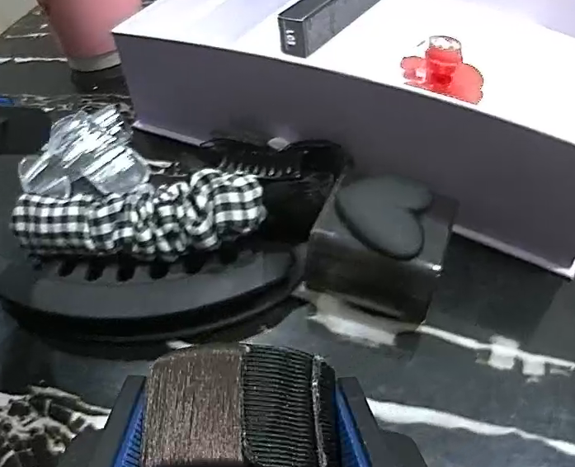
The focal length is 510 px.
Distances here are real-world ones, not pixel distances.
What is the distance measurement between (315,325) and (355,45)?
0.192 m

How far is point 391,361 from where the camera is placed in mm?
164

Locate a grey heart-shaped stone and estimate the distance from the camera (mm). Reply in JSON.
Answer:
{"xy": [385, 212], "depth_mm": 158}

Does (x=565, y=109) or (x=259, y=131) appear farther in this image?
(x=565, y=109)

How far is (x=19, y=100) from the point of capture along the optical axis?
0.299 m

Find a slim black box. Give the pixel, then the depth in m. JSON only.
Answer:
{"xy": [332, 10], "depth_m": 0.291}

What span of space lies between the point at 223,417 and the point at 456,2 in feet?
1.131

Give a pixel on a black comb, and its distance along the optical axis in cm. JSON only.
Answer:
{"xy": [154, 286], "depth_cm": 16.9}

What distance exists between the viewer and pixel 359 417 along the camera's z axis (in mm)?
94

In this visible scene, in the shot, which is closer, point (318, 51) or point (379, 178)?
point (379, 178)

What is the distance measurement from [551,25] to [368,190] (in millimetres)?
255

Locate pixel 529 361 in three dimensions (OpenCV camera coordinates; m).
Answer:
(0.085, 0.043, 0.159)

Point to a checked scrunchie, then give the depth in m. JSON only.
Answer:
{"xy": [138, 212], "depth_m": 0.169}

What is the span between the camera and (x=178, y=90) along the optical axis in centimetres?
22.4

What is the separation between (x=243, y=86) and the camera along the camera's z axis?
203 millimetres

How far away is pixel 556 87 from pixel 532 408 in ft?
0.652

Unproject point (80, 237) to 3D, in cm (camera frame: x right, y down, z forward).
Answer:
(-7.4, 0.1, 17.1)

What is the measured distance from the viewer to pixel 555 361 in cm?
15.8

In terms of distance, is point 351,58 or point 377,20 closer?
point 351,58

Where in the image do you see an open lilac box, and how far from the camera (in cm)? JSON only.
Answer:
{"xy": [336, 105], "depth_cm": 18.7}

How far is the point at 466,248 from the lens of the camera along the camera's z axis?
19.3cm

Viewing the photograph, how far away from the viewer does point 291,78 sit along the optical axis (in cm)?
18.8
